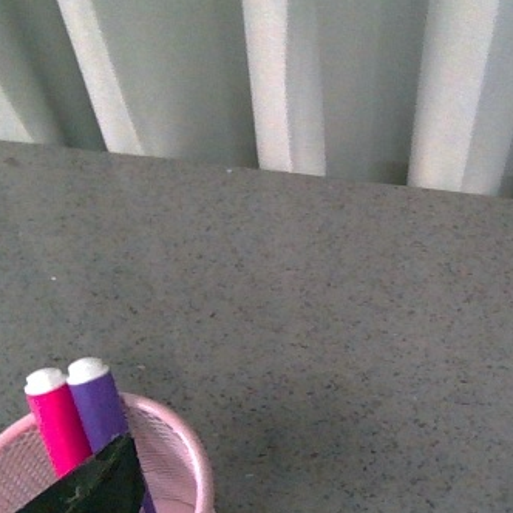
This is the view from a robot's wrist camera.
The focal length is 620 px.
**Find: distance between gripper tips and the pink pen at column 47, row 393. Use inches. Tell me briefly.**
It measures 6.2 inches.

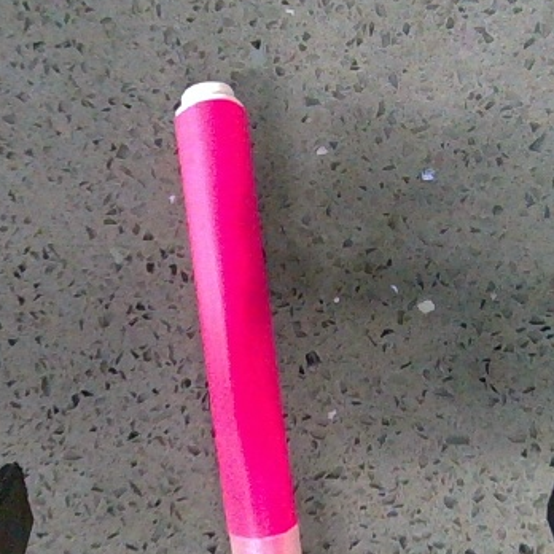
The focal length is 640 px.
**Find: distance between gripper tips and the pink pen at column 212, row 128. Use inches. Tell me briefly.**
It measures 2.8 inches.

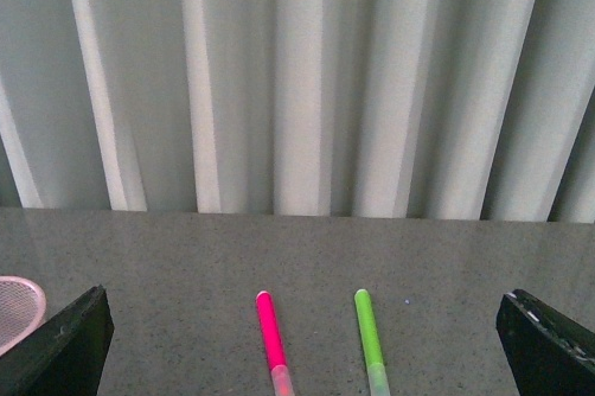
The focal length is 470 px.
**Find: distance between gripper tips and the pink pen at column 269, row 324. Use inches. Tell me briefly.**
It measures 14.3 inches.

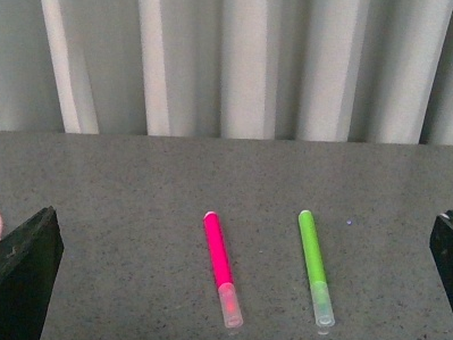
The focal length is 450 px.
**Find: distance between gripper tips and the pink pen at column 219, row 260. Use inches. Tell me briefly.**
It measures 13.6 inches.

